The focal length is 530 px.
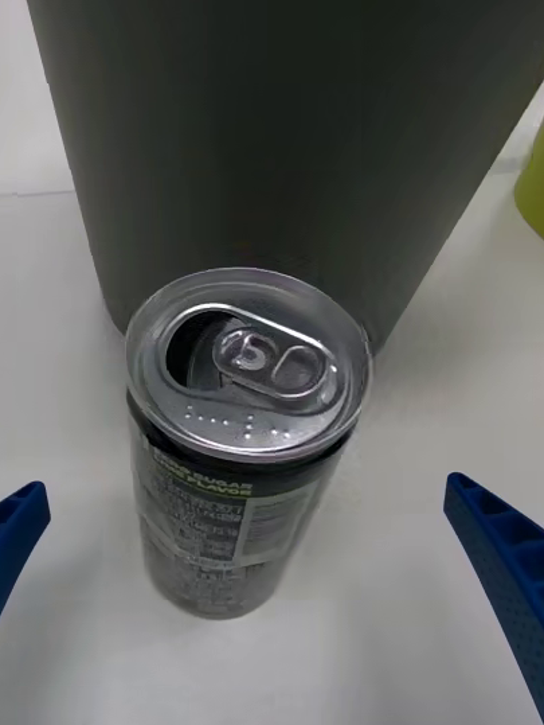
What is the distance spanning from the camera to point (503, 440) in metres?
0.236

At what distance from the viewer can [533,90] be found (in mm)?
158

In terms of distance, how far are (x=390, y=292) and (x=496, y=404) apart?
0.086 m

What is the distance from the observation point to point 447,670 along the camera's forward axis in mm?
174

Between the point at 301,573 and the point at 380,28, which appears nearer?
the point at 380,28

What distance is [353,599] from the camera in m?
0.184

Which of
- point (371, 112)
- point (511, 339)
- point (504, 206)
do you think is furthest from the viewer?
point (504, 206)

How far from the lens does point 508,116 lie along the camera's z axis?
0.156 metres

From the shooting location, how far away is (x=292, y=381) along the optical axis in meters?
0.111

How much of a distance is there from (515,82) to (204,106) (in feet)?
0.278

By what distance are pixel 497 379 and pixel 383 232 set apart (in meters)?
0.125

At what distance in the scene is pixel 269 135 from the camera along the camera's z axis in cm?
13.6

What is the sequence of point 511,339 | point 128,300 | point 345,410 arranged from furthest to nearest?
point 511,339 → point 128,300 → point 345,410

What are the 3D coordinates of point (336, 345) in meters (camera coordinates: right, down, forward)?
(0.014, -0.004, 0.118)

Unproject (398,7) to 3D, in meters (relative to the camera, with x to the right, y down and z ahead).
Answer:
(0.027, -0.077, 0.112)

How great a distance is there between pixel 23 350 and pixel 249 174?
0.470 ft

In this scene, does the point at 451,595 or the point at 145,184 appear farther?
the point at 451,595

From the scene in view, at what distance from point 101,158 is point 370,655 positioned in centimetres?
18.2

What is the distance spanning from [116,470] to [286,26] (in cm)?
15.9

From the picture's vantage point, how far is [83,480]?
0.648 feet

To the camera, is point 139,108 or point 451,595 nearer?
point 139,108

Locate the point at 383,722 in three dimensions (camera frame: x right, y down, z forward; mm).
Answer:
(33, 108, 162)

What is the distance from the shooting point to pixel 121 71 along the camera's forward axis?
13.5 cm
